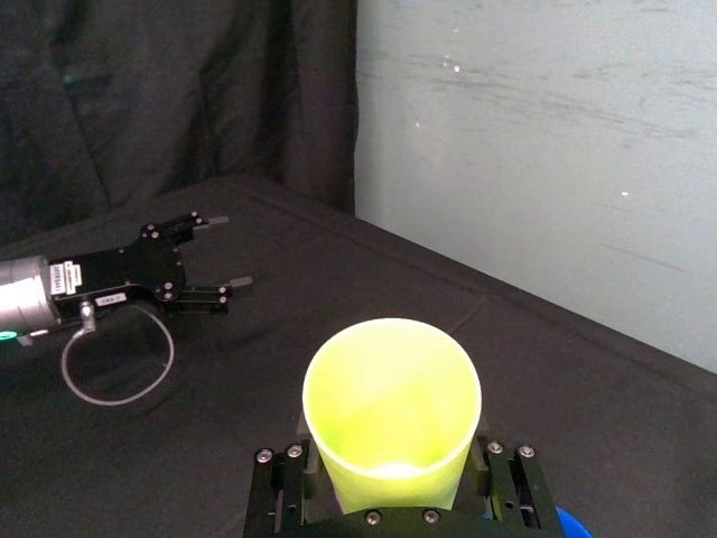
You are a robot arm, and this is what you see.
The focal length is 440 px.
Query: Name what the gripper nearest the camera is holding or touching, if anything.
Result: A yellow-green cup
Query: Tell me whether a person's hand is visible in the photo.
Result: No, there is no person's hand in view.
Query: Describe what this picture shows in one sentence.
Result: A wrist camera looks over a black cloth-covered surface with a bright yellow-green cup at the near gripper, a second robot gripper with a looped cable on the left, and a dark curtain and pale grey wall behind.
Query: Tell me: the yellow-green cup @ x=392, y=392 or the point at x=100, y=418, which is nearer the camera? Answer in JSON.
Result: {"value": "yellow-green cup @ x=392, y=392"}
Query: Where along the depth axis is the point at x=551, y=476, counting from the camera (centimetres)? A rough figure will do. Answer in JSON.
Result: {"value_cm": 33}
